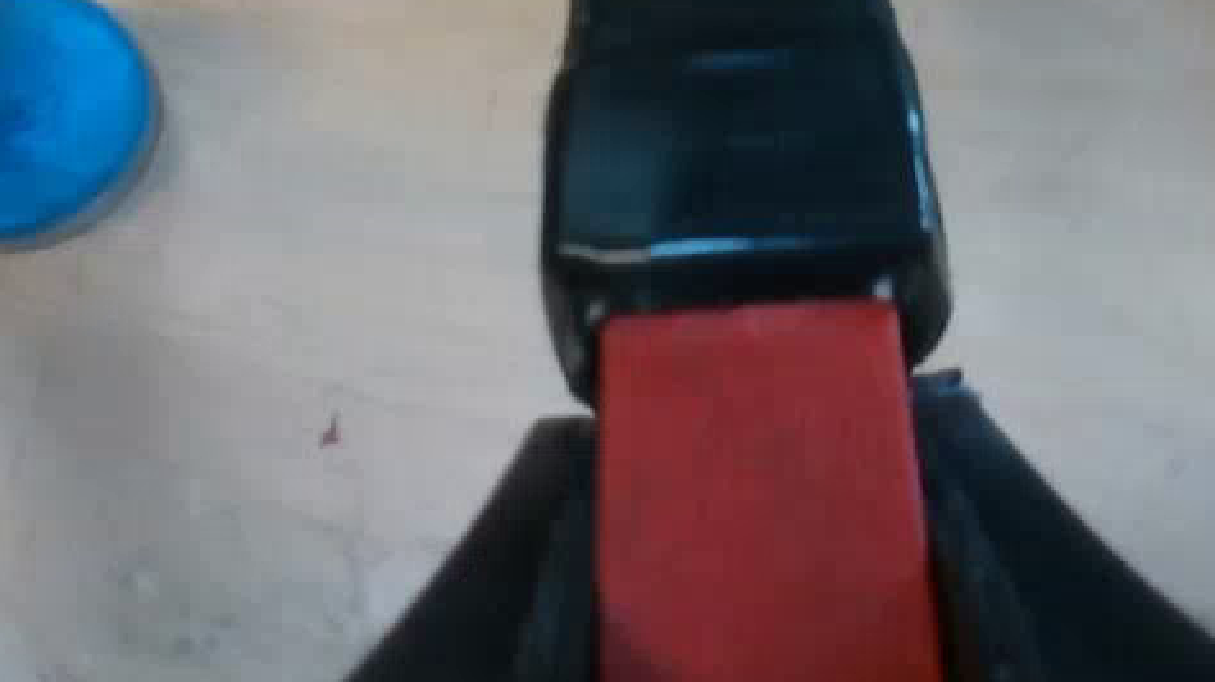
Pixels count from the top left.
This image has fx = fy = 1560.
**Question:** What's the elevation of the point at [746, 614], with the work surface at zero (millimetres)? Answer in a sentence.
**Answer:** Measured up from the work surface, the point at [746, 614] is at 176 mm.

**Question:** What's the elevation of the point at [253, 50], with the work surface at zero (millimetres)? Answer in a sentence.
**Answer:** Relative to the work surface, the height of the point at [253, 50] is 0 mm.

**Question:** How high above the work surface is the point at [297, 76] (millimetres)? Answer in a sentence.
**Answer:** The point at [297, 76] is 0 mm above the work surface.

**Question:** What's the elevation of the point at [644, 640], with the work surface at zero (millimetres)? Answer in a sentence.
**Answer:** Measured up from the work surface, the point at [644, 640] is at 176 mm.

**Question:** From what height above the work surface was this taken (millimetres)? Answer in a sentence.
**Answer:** The camera is 266 mm above the work surface.

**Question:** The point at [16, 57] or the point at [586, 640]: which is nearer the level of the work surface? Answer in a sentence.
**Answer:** The one that's lower is the point at [16, 57].

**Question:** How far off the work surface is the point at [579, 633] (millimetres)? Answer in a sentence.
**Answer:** Measured up from the work surface, the point at [579, 633] is at 177 mm.

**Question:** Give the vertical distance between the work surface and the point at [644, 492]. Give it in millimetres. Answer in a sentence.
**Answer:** The point at [644, 492] is 175 mm above the work surface.

